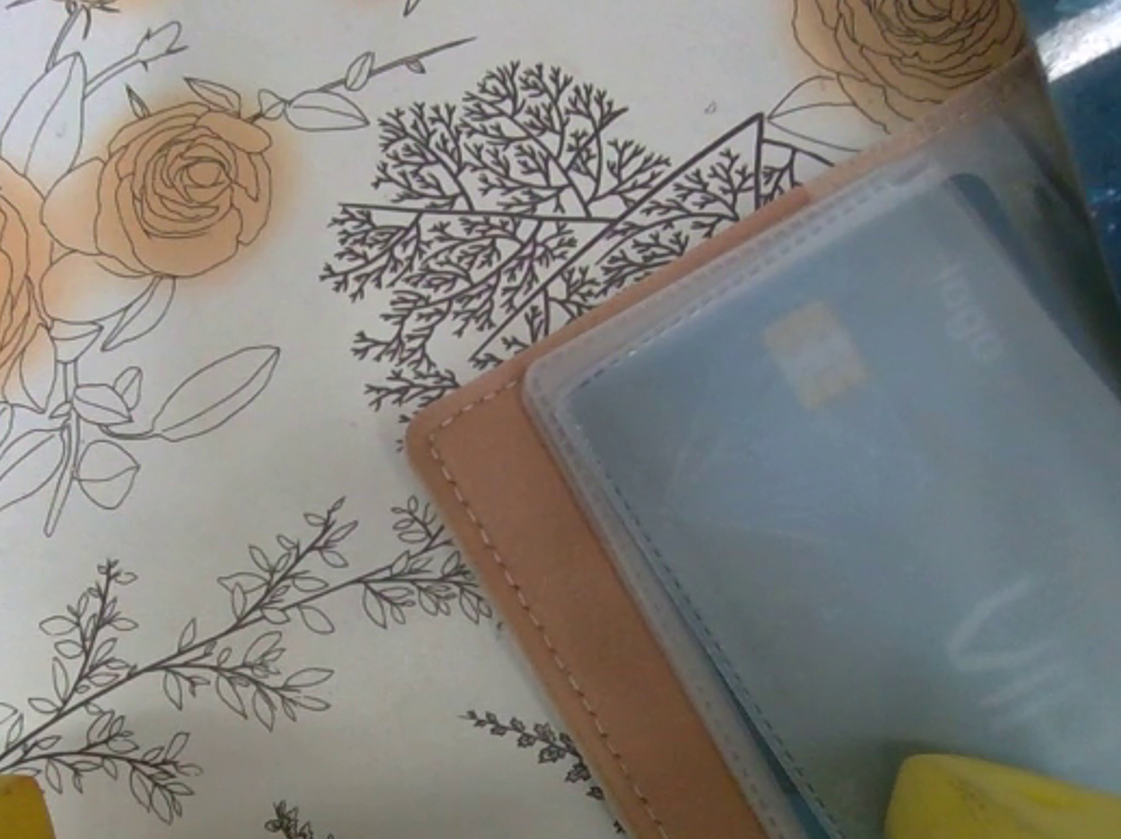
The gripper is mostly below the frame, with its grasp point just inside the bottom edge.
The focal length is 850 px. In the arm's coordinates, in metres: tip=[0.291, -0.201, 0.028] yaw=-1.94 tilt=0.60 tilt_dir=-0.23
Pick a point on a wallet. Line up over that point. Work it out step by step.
Wallet: at (794, 519)
Going straight down, the gripper lands at: (477, 785)
Offset right in the image ≈ 0.038 m
Offset up in the image ≈ 0.031 m
Image right, in the arm's axes = (cos(yaw), sin(yaw)) = (cos(-1.94), sin(-1.94)) = (-0.361, -0.933)
Image up, in the arm's axes = (-sin(yaw), cos(yaw)) = (0.933, -0.361)
Move = offset right × image right + offset up × image up = 0.038 × (-0.361, -0.933) + 0.031 × (0.933, -0.361) = (0.015, -0.047) m
Target = tip + move = (0.291, -0.201) + (0.015, -0.047) = (0.306, -0.248) m
Length of the move = √(0.015² + (-0.047)²) = 0.049 m
Already lined up (within 0.02 m)? 0.049 ≥ 0.02, so no
